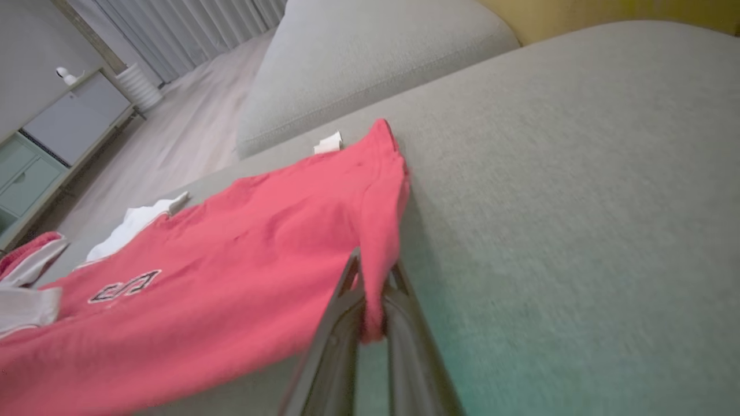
The surface at (473, 37) appears at a camera distance of 44 centimetres.
The depth gap between the surface at (189, 163) and the farther surface at (176, 74) is 180 centimetres.
The surface at (194, 109) appears at a camera distance of 210 centimetres.
From the lens, the surface at (461, 32) is about 45 centimetres away.
The direct distance between the surface at (110, 156) and the surface at (461, 32) works out to 286 centimetres.
